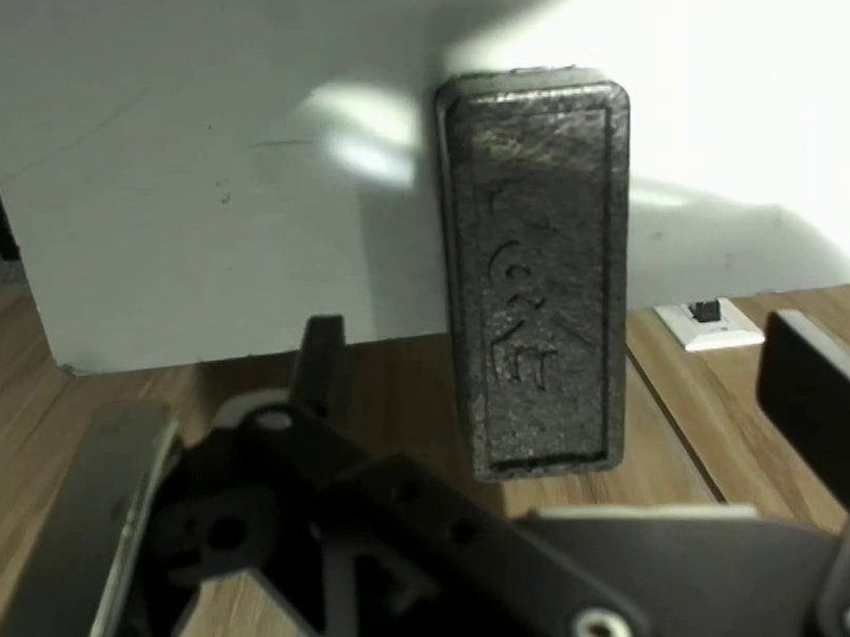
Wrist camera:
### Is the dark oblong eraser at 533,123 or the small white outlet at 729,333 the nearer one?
the dark oblong eraser

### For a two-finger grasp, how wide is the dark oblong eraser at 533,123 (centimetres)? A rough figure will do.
5 centimetres

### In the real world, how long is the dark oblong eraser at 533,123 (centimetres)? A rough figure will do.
12 centimetres

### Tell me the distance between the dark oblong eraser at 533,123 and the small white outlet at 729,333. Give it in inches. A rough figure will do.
25 inches

